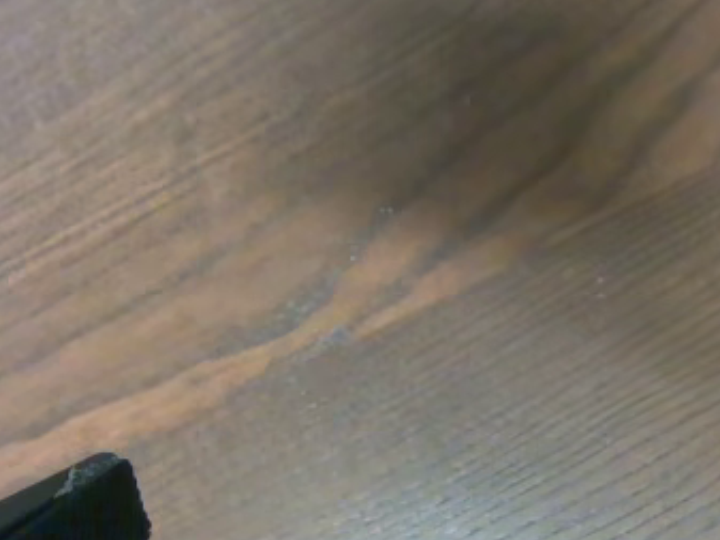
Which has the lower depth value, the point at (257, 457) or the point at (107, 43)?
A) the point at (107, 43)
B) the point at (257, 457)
B) the point at (257, 457)
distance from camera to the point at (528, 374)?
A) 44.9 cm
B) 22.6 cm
B) 22.6 cm
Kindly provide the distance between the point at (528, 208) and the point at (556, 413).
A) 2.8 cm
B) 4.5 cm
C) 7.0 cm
C) 7.0 cm
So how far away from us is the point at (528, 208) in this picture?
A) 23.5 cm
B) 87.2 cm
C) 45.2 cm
A) 23.5 cm
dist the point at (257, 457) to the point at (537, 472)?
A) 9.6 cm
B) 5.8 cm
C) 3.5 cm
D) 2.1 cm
A) 9.6 cm
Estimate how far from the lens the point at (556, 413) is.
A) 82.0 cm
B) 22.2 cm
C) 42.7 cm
B) 22.2 cm
